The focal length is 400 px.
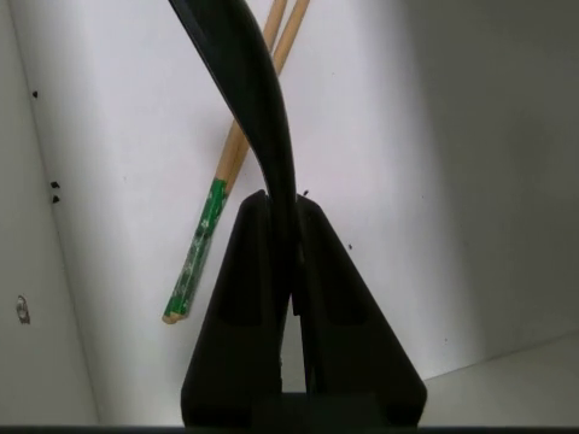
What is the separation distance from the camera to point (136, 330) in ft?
0.641

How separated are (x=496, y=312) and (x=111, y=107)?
0.225 m

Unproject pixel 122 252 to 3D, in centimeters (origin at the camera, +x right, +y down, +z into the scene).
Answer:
(-8.5, 1.8, 19.3)

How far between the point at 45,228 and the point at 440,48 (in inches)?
8.56

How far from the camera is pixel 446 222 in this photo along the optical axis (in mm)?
211

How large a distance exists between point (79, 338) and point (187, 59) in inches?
5.89

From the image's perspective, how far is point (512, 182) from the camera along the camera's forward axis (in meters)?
0.218

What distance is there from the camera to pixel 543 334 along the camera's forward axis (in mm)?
222

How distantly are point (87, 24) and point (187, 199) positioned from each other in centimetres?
10.2

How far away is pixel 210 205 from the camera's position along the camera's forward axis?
0.194 metres

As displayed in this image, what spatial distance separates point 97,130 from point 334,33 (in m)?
0.129

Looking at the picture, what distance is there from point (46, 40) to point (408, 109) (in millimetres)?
188

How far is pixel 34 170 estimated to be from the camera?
0.179 meters

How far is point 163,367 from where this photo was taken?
19.6 cm

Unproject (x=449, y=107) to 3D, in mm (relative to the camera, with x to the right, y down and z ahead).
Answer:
(82, -56, 211)

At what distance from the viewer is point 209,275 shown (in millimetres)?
199

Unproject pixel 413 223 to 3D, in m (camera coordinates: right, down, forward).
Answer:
(0.062, 0.003, 0.207)

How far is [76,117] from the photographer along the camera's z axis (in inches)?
7.48
